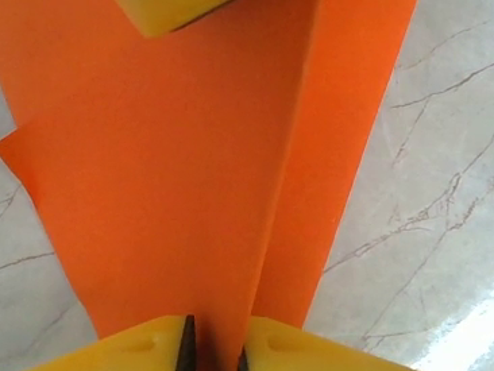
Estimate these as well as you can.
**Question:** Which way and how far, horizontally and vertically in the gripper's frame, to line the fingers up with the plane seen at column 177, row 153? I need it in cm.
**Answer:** left by 0.6 cm, up by 3.0 cm

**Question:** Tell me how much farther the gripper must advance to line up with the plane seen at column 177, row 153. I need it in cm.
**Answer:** 1.4 cm

